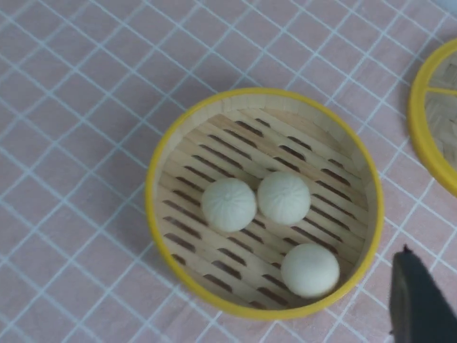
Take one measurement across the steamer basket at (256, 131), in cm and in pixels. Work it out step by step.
True size ≈ 21.7 cm
Edges: (252, 89), (276, 319)
Apparent size = √((276 - 252)² + (319 - 89)²) = 231 px
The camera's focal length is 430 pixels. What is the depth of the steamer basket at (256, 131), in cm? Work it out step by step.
Depth = focal length × true size / apparent size = 430 × 21.7 / 231 = 40.4 cm
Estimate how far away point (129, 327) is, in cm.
41.2
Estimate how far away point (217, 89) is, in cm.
48.5
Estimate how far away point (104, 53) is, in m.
0.490
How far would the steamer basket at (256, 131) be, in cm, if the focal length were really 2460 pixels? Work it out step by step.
Depth = focal length × true size / apparent size = 2460 × 21.7 / 231 = 231.1 cm
